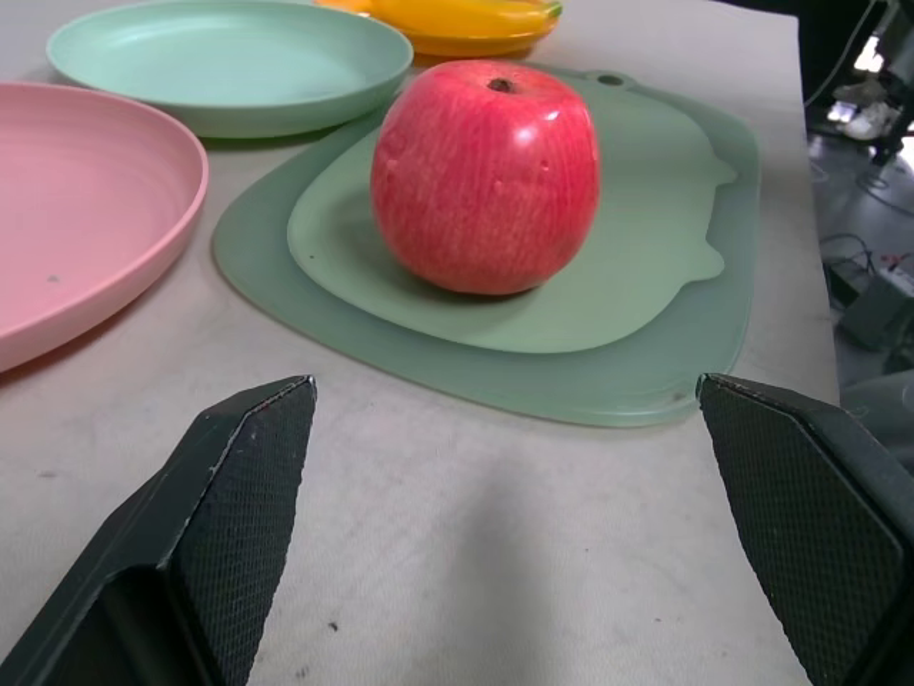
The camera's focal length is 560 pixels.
the red apple range from camera = 6.3in.
the red apple measured width = 2.8in.
